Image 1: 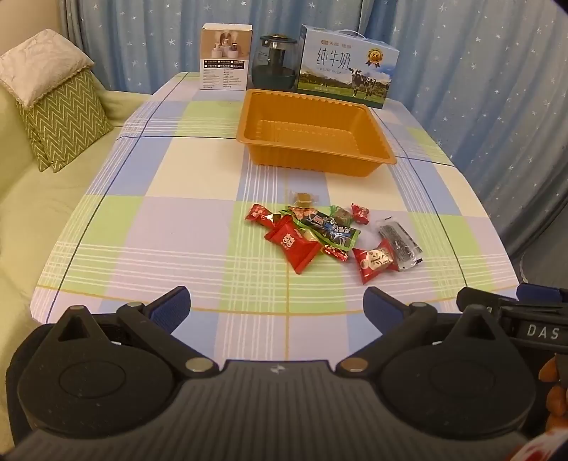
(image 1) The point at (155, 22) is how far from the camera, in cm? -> 85.1 centimeters
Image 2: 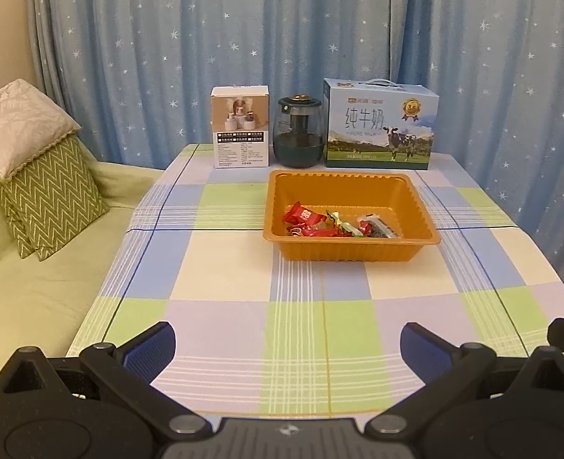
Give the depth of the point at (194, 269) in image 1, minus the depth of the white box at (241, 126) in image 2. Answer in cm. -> -47.6 centimeters
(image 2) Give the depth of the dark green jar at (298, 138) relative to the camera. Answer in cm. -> 81.9 centimeters
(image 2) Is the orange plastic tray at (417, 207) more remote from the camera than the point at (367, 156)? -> nope
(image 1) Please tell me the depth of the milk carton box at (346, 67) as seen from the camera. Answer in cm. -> 63.5 centimeters
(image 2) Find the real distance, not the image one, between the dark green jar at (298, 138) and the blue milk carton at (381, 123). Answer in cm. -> 20.6 centimeters
